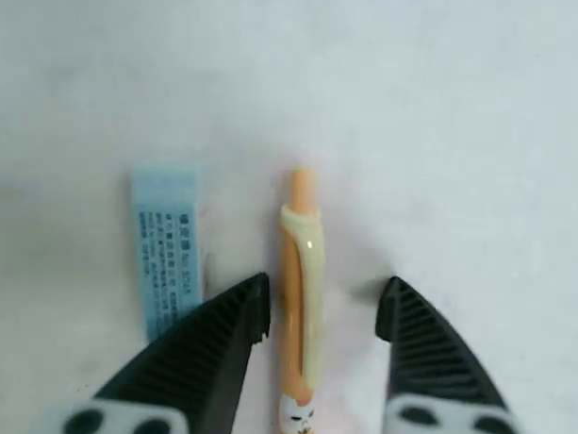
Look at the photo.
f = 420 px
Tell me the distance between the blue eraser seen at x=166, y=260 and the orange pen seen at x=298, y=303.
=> 4.3 centimetres
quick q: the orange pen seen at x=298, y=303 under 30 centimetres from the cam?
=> yes
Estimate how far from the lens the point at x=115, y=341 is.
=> 14.2 centimetres
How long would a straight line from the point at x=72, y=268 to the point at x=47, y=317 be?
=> 2.0 centimetres
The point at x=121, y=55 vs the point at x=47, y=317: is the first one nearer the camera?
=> yes
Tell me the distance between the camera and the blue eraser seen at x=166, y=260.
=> 12.5 centimetres
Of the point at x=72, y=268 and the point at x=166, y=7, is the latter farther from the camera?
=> no
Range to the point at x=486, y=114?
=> 12.5 centimetres
